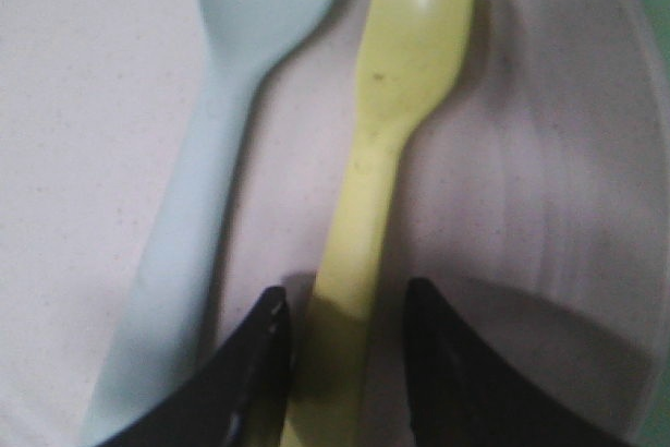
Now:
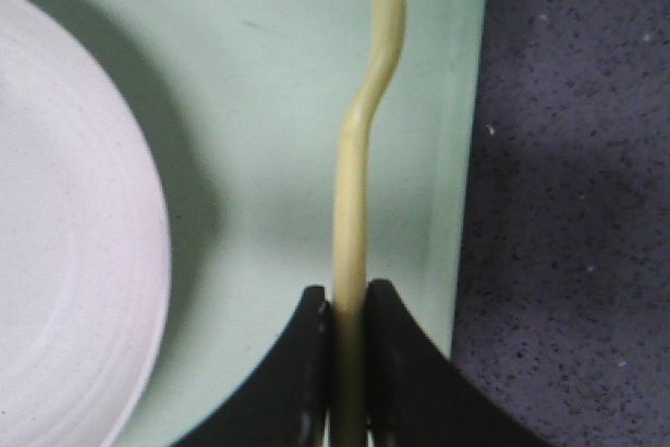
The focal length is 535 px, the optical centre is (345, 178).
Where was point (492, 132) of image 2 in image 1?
out of view
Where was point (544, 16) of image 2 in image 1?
out of view
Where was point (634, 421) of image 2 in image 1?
out of view
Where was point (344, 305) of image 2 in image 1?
moved
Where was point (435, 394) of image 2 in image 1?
on the gripper
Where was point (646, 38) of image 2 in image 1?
out of view
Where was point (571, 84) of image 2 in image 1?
out of view
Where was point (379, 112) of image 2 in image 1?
out of view
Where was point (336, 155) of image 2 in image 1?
out of view
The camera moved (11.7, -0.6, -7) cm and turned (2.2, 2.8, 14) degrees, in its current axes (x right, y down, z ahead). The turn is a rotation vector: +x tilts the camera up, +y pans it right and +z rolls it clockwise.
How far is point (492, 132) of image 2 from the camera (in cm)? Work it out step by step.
Same point in image 1: out of view, so can't triangulate
Depth by eye ≈ 20.3 cm
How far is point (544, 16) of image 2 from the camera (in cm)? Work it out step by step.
Same point in image 1: out of view, so can't triangulate
Depth by eye ≈ 20.4 cm
